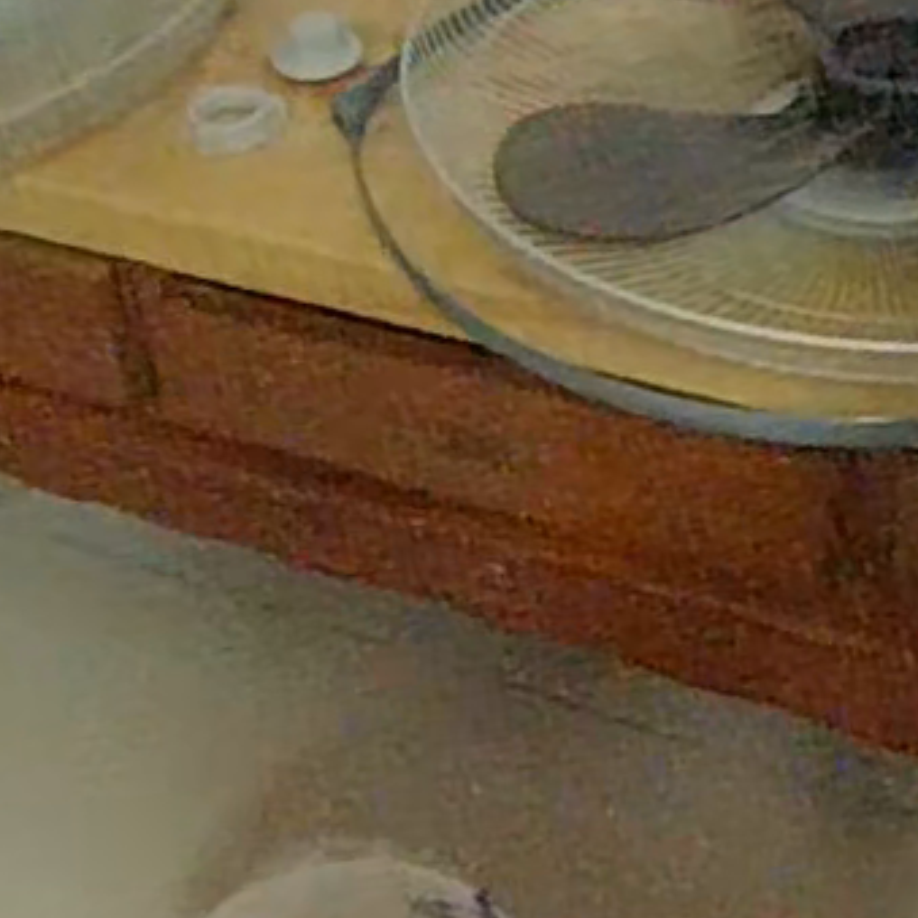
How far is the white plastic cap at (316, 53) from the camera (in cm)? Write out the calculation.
Edge pixels: (269, 50), (365, 49)
Physical span ≈ 5.3 cm
Span in pixels = √((365 - 269)² + (50 - 49)²) = 96 px
Focal length ≈ 1560 px
Distance = focal length × physical span / span in pixels = 1560 × 5.3 / 96 = 86.1 cm
